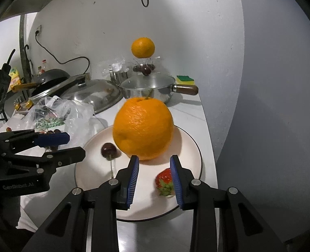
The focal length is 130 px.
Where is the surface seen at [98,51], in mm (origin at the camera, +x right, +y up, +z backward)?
(-324, 427, -577)

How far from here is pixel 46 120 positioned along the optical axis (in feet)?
1.013

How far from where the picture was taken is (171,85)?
0.328m

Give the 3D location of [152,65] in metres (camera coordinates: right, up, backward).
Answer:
(-0.012, 0.229, -0.439)

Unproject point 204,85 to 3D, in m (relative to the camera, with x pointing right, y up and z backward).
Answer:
(0.255, 0.209, -0.586)

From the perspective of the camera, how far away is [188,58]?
0.527 m

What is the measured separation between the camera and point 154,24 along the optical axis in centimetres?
45.6

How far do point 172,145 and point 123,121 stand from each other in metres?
0.098

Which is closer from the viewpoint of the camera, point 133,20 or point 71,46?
point 133,20

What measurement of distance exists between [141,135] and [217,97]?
60.0 centimetres

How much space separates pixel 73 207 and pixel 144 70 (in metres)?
0.359

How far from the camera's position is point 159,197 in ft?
0.453

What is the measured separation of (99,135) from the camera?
21.4 cm

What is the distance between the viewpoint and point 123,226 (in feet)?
0.379

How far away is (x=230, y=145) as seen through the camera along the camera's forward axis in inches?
17.44

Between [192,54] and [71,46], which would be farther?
[71,46]

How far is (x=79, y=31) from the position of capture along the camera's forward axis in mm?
502

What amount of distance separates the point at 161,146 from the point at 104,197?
0.352 feet

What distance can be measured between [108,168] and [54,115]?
0.954 feet

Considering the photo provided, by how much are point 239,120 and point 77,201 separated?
1.561ft

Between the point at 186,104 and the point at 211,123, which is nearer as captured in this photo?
the point at 186,104

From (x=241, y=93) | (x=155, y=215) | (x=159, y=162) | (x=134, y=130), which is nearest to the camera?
(x=155, y=215)

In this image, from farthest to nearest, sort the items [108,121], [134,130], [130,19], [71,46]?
1. [71,46]
2. [130,19]
3. [108,121]
4. [134,130]
